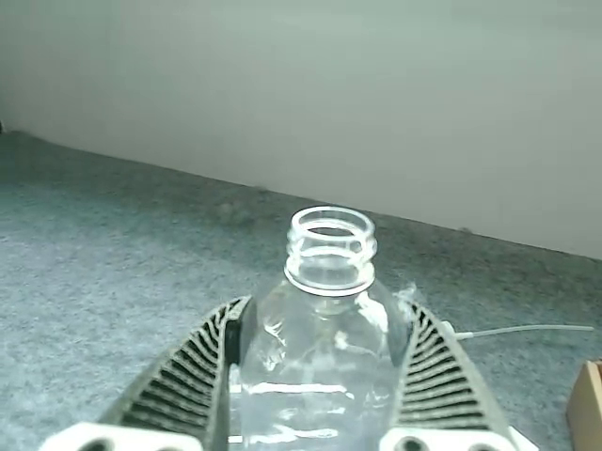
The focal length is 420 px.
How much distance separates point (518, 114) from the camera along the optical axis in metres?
0.40

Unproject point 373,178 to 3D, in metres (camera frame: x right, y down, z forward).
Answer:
(0.071, -0.055, 0.482)

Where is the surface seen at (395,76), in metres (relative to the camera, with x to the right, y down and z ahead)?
(0.084, -0.150, 0.426)

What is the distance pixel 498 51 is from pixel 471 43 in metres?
0.02

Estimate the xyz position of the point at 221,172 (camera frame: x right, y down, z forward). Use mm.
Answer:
(-118, -71, 557)

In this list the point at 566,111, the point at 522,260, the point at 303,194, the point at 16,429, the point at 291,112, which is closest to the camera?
the point at 16,429

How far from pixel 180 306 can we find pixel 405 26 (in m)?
0.33

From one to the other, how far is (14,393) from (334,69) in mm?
385

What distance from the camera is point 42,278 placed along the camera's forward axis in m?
0.36

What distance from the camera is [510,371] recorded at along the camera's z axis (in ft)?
0.97

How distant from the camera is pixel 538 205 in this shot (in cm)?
43.2

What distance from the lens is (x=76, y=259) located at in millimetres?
387

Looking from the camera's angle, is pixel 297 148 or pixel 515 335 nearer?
pixel 515 335

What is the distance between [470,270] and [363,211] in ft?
0.47

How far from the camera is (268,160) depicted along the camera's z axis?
20.57 inches

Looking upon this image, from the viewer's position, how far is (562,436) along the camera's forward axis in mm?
252

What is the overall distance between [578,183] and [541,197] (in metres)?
0.03

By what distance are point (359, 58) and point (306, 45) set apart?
0.194 feet

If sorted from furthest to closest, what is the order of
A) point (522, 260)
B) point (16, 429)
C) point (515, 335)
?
point (522, 260) → point (515, 335) → point (16, 429)

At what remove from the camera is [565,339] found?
0.33 metres

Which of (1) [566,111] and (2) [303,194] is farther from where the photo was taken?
(2) [303,194]

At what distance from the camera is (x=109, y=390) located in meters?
0.27

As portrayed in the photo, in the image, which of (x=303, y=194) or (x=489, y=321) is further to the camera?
(x=303, y=194)
